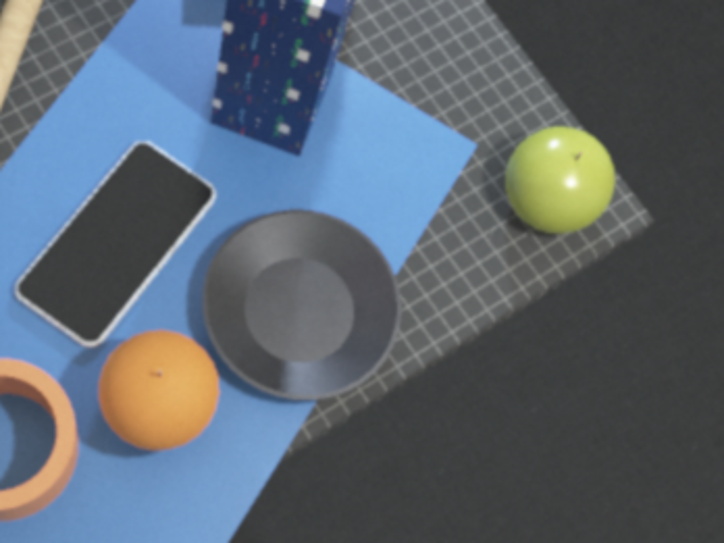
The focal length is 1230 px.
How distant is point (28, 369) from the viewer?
2.601 feet

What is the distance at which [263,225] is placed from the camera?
34.94 inches

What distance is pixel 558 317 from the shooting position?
1765mm

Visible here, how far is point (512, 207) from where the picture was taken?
924mm

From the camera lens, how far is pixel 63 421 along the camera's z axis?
78.5 cm

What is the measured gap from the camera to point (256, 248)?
88.8cm

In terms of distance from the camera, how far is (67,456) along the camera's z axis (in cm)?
77.8

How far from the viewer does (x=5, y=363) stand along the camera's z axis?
0.792 m

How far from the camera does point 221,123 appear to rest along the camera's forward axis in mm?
923
